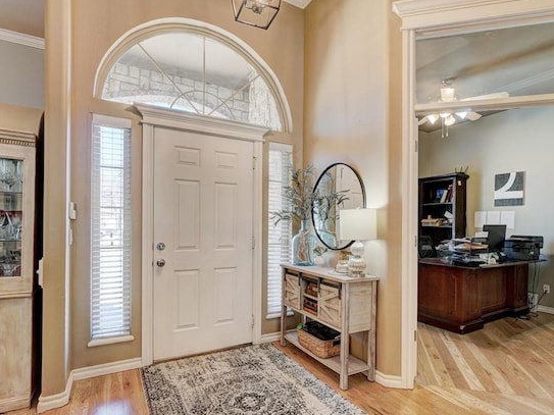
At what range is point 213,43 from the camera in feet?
11.2

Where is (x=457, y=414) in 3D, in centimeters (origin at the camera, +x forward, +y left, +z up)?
(216, -123, -140)

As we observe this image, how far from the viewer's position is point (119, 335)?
2886 millimetres

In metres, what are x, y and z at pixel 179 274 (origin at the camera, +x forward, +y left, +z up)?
(3.11, 0.90, -0.63)

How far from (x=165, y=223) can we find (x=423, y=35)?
2728 millimetres

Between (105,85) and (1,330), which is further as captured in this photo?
(105,85)

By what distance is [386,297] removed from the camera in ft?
8.46

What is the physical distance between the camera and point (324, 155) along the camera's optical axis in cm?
340

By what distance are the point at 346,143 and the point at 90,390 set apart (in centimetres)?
293

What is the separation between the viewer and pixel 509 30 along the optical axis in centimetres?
247

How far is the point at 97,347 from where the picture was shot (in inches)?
110

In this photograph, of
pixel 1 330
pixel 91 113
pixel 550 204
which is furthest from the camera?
pixel 550 204

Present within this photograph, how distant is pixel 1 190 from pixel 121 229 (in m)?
0.84

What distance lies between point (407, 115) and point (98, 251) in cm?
277

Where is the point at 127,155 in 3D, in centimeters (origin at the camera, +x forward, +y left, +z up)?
(295, 131, 46)

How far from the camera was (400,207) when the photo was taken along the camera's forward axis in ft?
8.33

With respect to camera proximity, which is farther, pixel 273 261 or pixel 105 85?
pixel 273 261

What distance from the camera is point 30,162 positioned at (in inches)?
96.9

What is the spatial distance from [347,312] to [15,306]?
236 cm

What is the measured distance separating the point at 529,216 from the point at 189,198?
4967 millimetres

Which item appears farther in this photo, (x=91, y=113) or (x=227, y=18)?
(x=227, y=18)

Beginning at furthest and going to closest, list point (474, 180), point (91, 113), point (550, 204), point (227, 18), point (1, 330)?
1. point (474, 180)
2. point (550, 204)
3. point (227, 18)
4. point (91, 113)
5. point (1, 330)

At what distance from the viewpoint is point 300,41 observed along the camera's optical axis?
12.4ft
